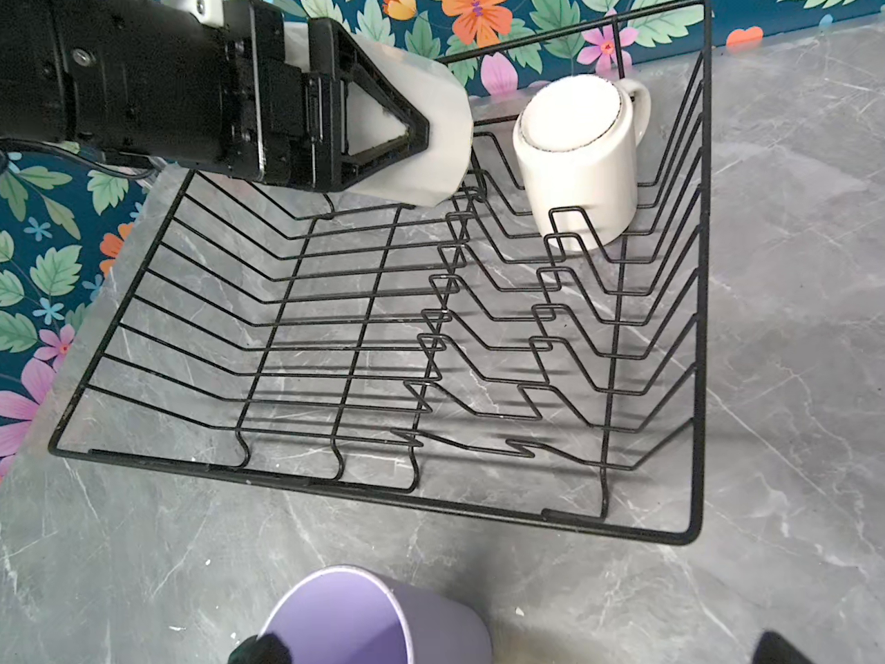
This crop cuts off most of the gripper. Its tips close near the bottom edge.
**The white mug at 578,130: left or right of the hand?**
right

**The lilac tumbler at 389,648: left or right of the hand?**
left

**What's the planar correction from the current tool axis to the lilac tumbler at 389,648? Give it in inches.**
3.0 left; 7.2 down

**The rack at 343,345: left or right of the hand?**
left

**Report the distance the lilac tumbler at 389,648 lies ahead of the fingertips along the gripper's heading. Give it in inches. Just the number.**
5.4

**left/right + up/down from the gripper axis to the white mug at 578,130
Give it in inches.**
1.8 right; 3.8 up

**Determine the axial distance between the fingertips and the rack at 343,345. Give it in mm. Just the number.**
356

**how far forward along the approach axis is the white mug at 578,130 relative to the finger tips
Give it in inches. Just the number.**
11.1

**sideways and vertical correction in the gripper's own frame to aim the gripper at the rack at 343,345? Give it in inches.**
6.3 left; 2.9 down

